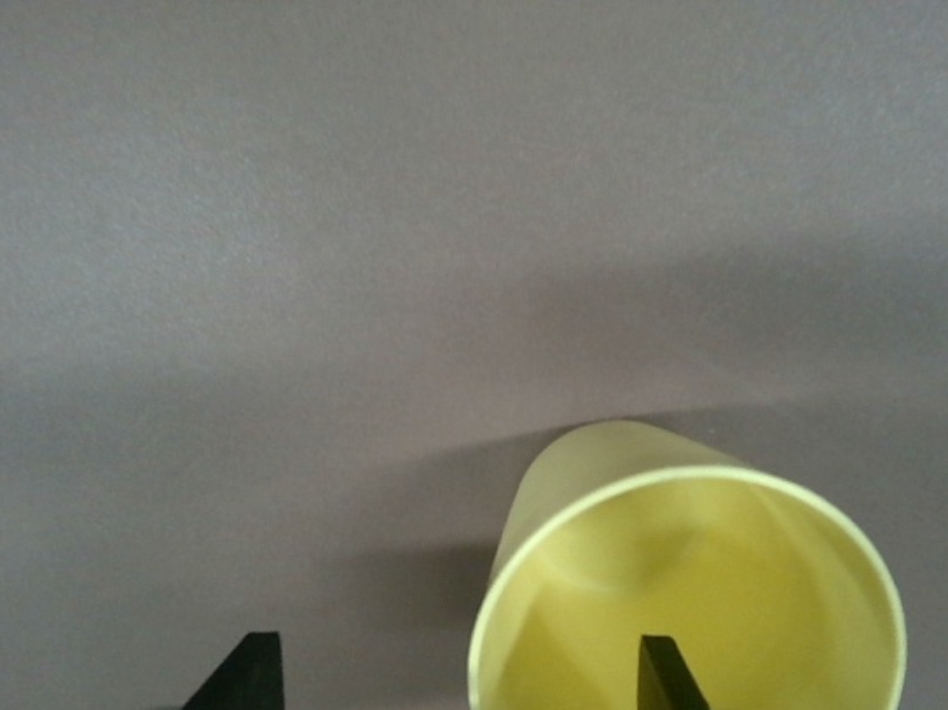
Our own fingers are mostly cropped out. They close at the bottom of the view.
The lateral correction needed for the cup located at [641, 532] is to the right.
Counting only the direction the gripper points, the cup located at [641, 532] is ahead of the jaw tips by 0.034 metres.
